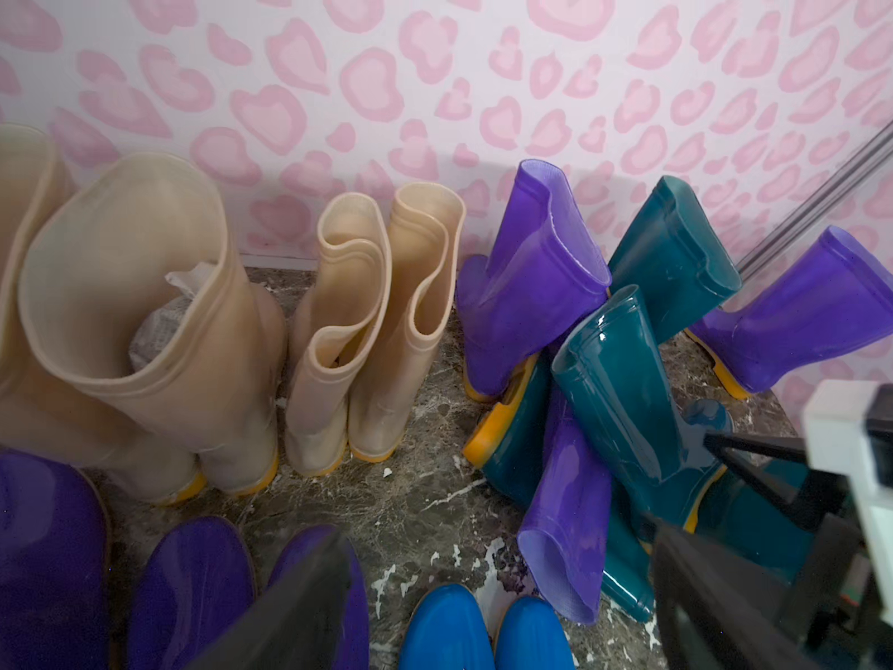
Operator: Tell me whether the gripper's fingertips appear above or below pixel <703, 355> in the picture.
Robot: below
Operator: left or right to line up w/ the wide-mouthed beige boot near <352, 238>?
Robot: left
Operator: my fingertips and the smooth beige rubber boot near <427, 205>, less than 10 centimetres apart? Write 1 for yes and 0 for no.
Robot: 0
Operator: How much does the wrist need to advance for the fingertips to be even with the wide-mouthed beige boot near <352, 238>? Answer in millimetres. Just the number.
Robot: 209
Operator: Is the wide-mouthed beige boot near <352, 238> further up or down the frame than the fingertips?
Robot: up
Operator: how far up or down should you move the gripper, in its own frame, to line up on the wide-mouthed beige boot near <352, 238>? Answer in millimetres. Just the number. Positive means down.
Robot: -23
